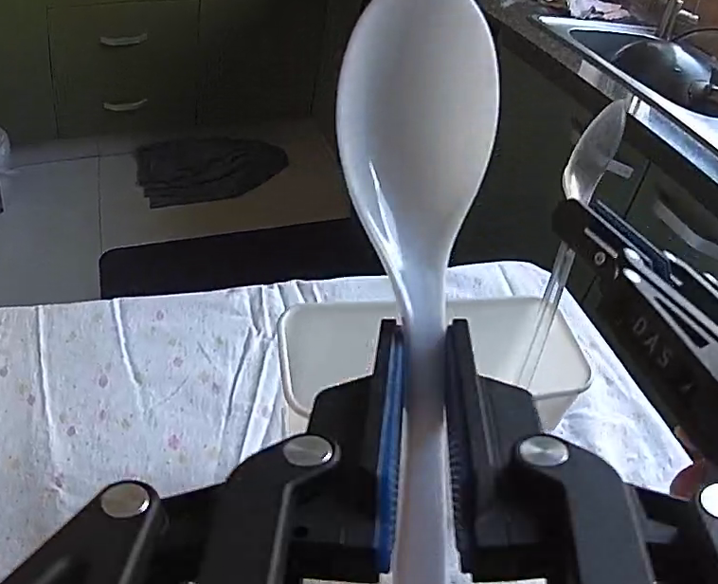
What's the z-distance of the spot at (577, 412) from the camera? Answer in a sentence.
It's about 44.1 cm away.
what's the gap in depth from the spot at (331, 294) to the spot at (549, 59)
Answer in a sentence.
I'd say 31.6 cm.
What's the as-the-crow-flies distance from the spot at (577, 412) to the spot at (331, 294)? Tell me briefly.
Looks like 23.0 cm.
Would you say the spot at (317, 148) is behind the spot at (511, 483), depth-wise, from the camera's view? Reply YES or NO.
YES
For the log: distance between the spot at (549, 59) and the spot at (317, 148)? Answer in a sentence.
It's about 125.7 cm.
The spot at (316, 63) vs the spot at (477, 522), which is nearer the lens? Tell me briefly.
Looks like the spot at (477, 522).
